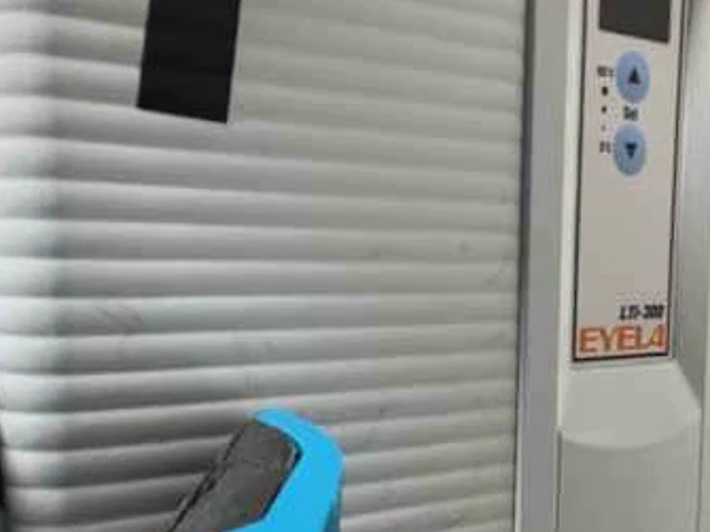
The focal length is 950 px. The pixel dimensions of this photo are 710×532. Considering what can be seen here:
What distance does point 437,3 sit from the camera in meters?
0.172

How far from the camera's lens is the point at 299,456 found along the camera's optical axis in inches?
4.54

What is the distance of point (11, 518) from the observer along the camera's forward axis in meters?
0.143

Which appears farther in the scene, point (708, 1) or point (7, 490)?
point (708, 1)

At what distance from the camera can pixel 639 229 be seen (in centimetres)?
19.9

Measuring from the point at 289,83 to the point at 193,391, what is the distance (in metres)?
0.052

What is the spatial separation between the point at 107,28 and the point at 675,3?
11.8 centimetres

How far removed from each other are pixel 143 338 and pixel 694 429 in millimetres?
124

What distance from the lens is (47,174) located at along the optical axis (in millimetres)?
142

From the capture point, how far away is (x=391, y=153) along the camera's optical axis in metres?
0.169

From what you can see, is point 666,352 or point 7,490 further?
point 666,352

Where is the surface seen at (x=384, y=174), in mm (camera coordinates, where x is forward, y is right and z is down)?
(168, 5, -16)

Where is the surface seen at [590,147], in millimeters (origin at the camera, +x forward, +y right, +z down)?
(192, 47, -23)

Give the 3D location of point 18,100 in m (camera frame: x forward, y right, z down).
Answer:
(0.140, -0.048, -0.023)

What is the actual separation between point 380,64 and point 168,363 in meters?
0.062

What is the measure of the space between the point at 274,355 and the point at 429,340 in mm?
31

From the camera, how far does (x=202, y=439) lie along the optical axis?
6.06 inches

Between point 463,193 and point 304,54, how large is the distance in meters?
0.039

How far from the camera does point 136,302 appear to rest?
5.84 inches

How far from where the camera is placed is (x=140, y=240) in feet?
0.487
